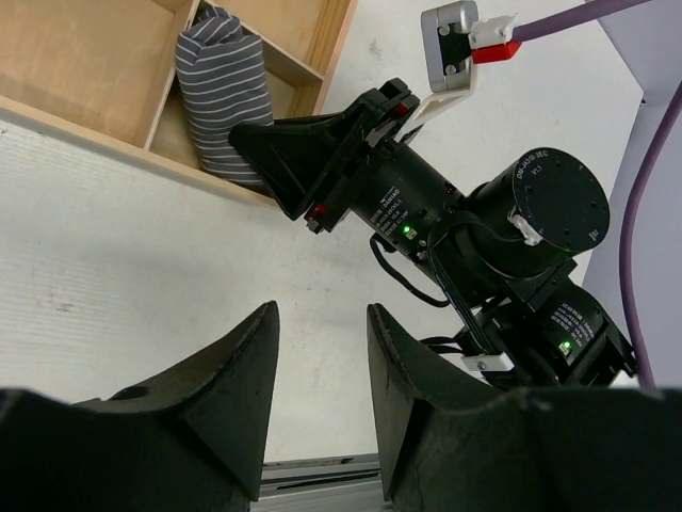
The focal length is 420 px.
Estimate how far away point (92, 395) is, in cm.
32.7
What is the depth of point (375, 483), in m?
0.56
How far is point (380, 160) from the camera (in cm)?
24.5
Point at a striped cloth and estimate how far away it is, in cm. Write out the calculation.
Position in the image: (218, 61)
Opposite edges: (185, 105), (269, 92)
Size in pixels = sqrt((269 - 185)^2 + (105 - 92)^2) = 85 px
Physical size: about 5.8 cm
Depth = focal length * physical size / size in pixels = 420 * 5.8 / 85 = 28.7 cm
